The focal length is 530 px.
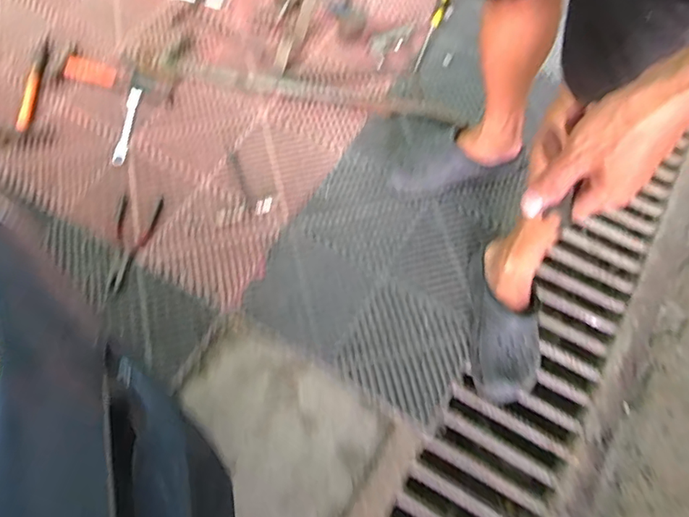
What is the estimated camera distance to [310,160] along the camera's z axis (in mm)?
1067

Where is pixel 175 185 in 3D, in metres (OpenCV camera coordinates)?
(-0.337, -0.146, 1.047)

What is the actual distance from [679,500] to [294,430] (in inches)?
24.71

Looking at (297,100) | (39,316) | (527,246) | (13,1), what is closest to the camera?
(39,316)

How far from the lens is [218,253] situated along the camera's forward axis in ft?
3.202

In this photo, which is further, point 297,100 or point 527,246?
point 297,100

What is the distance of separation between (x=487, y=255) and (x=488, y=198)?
143 mm

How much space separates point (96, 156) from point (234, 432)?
63.5 cm

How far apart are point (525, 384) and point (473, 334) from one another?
11.1 cm

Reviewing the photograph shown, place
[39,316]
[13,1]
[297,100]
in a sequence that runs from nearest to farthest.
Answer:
[39,316]
[297,100]
[13,1]

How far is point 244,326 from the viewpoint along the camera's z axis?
0.931 meters

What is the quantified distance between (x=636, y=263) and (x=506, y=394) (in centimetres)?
39.6

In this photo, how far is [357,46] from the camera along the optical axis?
119.9 cm

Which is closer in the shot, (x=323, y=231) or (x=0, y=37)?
(x=323, y=231)

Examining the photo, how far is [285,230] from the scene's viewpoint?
3.245 ft

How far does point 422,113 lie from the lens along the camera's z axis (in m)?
1.112

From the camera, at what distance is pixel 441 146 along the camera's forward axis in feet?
3.292

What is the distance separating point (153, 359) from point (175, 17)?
818 millimetres

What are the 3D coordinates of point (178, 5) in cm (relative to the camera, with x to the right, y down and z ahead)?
(-39.8, -60.6, 125.8)

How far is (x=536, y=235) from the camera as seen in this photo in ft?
2.623

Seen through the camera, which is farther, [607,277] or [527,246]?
[607,277]

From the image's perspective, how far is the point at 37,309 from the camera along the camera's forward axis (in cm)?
32.4

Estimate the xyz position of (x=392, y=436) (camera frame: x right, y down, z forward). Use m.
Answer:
(0.078, 0.288, 0.848)
